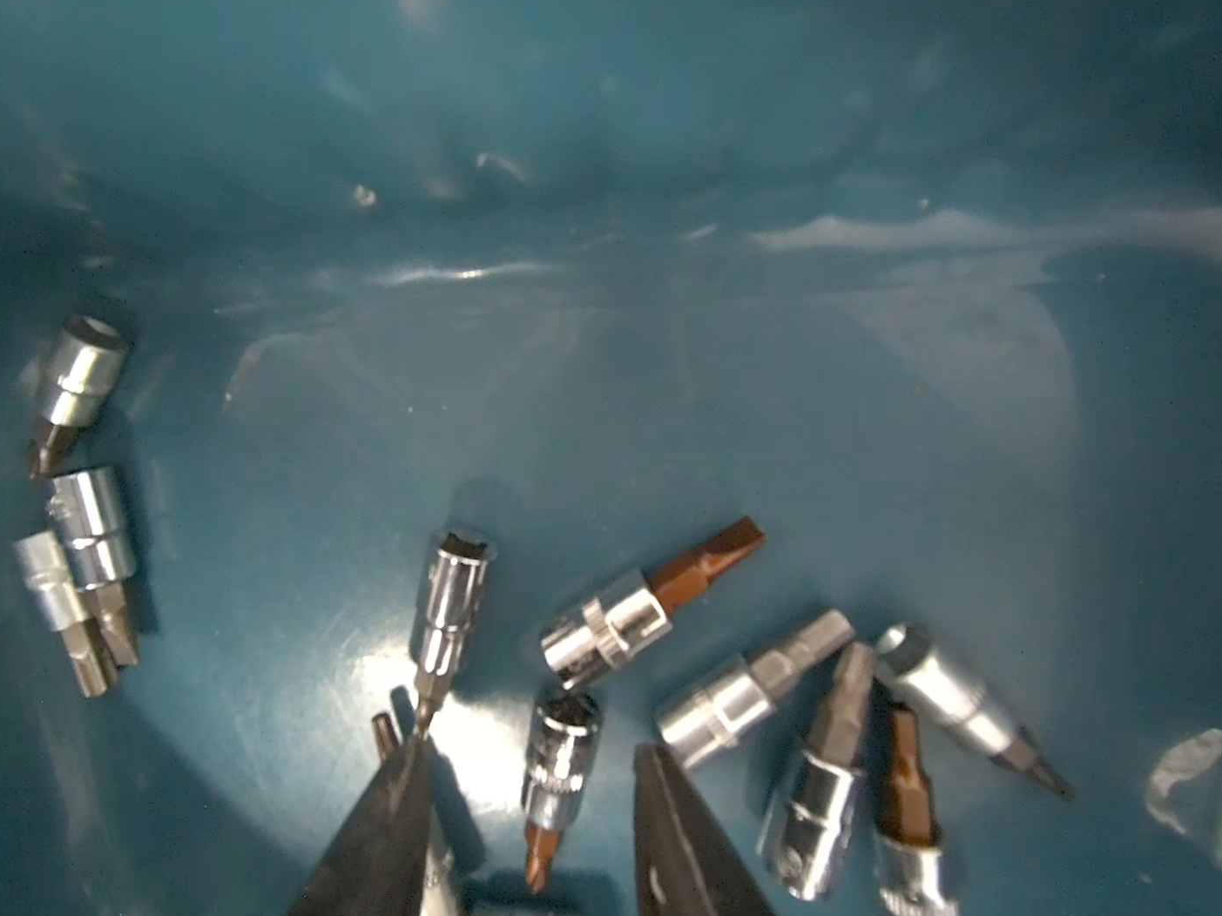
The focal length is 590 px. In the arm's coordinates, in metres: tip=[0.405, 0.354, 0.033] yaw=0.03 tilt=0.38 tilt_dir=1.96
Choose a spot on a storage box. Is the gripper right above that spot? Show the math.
Storage box: pixel (620, 331)
Going straight down, the gripper lands at: (543, 756)
Error right in the picture ≈ 0.012 m
Error up in the picture ≈ 0.068 m
Picture right, in the arm's axes = (cos(yaw), sin(yaw)) = (cos(0.03), sin(0.03)) = (1.000, 0.030)
Picture up, in the arm's axes = (-sin(yaw), cos(yaw)) = (-0.030, 1.000)
Move = error right × picture right + error up × picture up = 0.012 × (1.000, 0.030) + 0.068 × (-0.030, 1.000) = (0.010, 0.068) m
New position = tip + move = (0.405, 0.354) + (0.010, 0.068) = (0.415, 0.422) m
Distance to move = √(0.010² + 0.068²) = 0.069 m
Lined up (within 0.02 m)? 0.069 ≥ 0.02, so no
